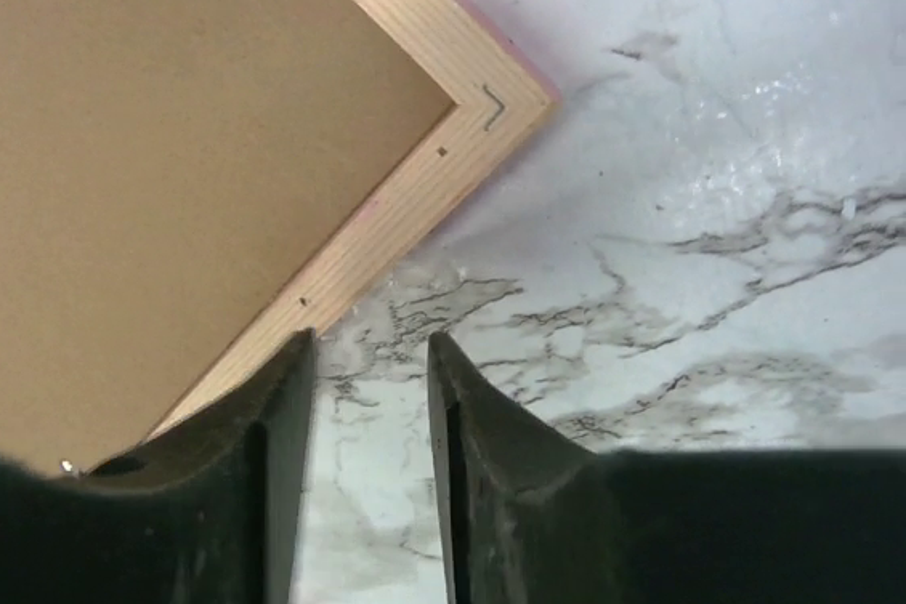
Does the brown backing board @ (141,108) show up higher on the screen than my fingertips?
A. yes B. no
A

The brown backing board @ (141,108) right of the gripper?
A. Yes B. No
B

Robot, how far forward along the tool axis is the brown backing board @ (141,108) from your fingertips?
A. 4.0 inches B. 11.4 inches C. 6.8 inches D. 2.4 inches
D

